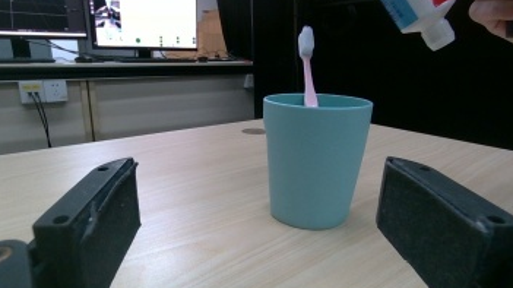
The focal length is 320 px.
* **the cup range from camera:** 23 centimetres
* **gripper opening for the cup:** 7 centimetres
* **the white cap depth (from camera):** 23 centimetres
